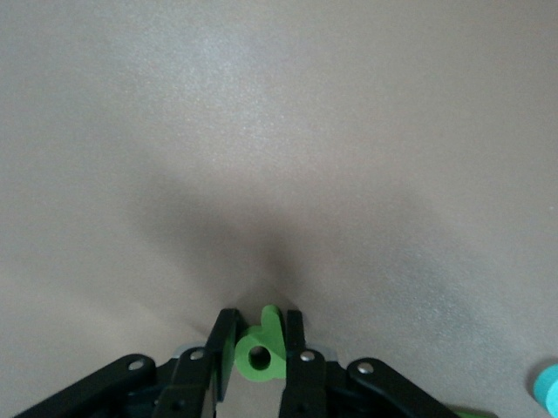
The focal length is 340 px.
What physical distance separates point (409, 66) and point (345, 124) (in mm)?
36

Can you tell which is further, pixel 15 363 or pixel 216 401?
pixel 15 363

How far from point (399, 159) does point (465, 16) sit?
0.07 m

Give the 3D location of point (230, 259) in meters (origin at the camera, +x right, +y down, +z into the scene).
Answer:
(-0.023, 0.021, 0.154)

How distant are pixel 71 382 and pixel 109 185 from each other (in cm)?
9.9

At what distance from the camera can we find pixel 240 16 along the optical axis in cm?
14.0

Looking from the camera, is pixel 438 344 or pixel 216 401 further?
pixel 438 344

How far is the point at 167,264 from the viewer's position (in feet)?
0.51

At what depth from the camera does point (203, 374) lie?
104 mm

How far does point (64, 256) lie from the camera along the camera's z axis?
0.15 metres

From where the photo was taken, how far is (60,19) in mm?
141

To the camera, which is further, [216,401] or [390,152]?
[390,152]

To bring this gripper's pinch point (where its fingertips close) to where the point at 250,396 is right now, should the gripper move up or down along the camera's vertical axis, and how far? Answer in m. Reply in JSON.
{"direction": "down", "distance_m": 0.027}

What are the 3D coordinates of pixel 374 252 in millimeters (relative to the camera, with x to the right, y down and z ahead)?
(42, 18, 153)

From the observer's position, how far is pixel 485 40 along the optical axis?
142 millimetres

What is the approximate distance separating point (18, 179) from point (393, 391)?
17.2 cm

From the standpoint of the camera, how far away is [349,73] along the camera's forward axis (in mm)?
143

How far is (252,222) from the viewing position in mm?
152

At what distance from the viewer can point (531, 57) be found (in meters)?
0.14

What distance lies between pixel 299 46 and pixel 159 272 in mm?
117

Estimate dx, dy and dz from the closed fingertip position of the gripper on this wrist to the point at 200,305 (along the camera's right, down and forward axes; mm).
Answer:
(-27, -19, -8)

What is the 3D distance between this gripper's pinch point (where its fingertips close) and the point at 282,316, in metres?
0.02

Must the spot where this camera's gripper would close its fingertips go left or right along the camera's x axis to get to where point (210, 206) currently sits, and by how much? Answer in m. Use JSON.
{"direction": "left", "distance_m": 0.021}

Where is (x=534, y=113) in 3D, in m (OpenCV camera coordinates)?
(0.110, -0.043, 0.145)
